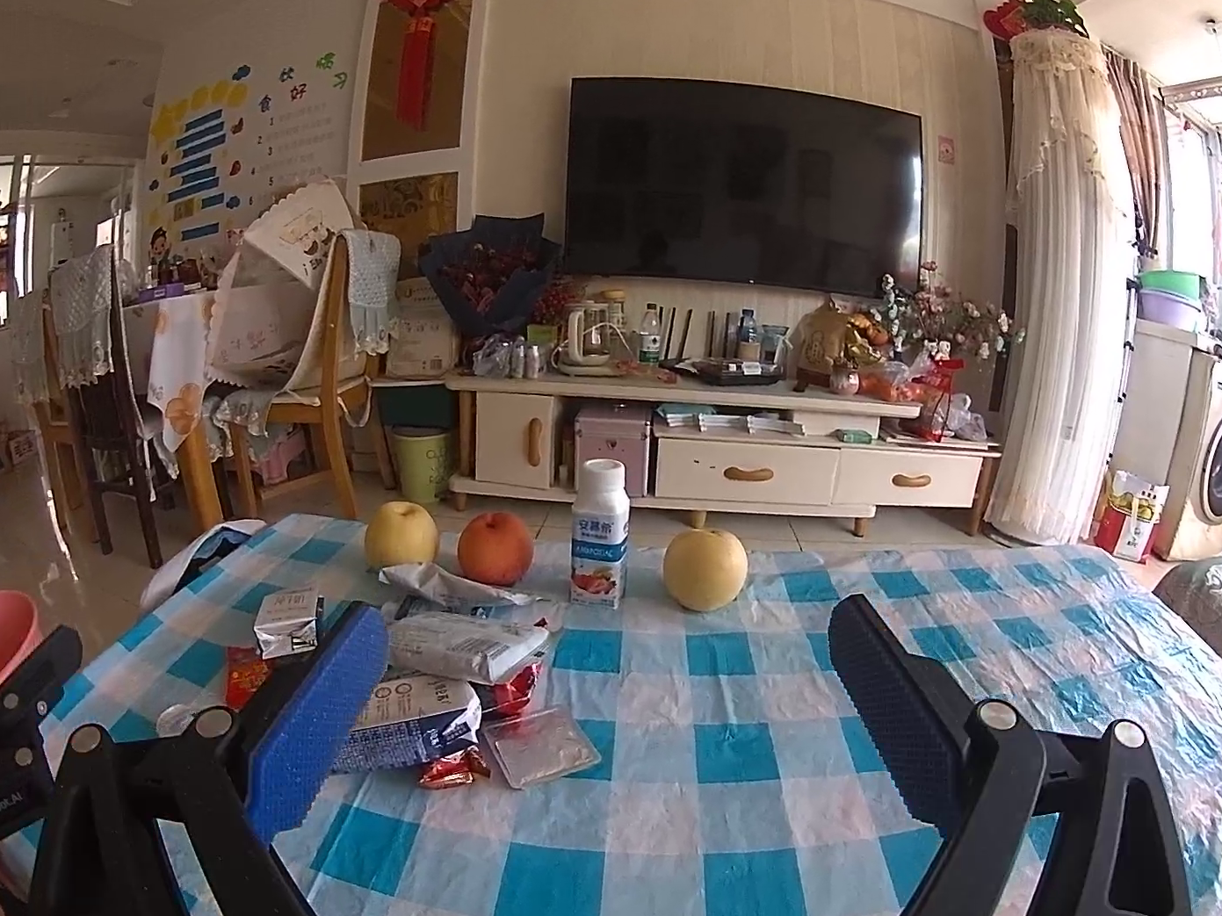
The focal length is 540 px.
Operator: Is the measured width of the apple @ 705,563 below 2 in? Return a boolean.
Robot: False
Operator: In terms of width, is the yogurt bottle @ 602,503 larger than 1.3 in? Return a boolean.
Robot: True
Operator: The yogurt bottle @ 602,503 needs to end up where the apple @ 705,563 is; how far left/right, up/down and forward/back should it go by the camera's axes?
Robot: Right by 3.6 in, down by 2.2 in and forward by 0.1 in
